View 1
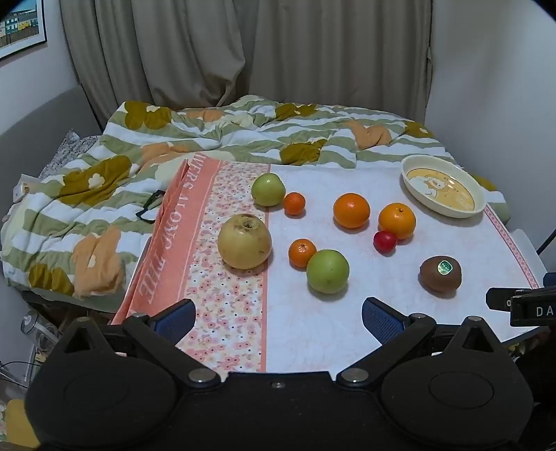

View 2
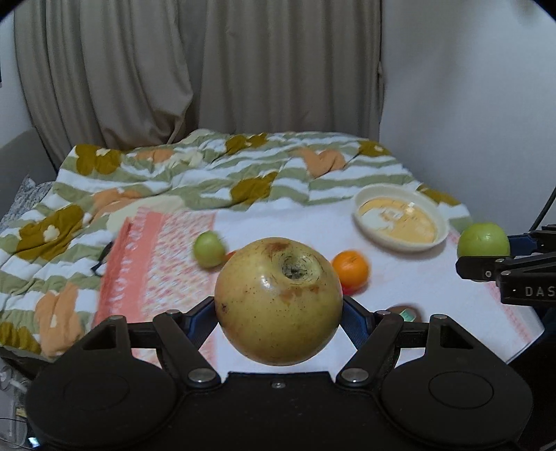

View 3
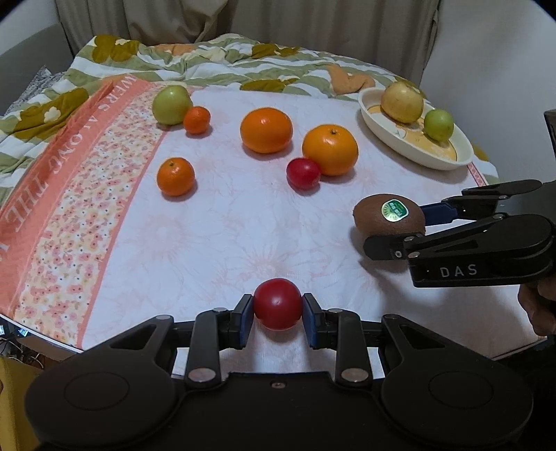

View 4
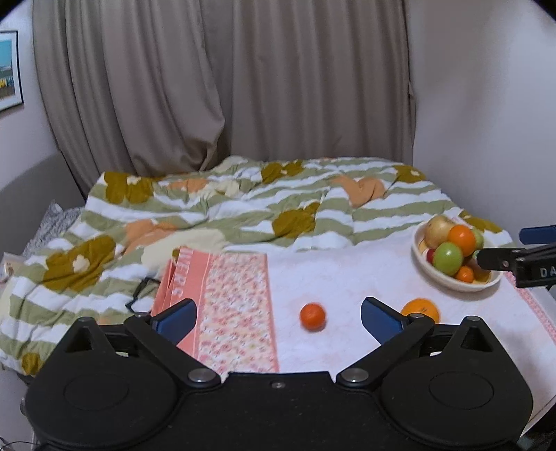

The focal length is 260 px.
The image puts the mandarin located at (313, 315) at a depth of 13.1 in.
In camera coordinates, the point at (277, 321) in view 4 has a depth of 14.2 in.
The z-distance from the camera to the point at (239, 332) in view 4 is 13.8 in.
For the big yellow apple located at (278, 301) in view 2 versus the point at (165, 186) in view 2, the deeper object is the point at (165, 186) in view 2.
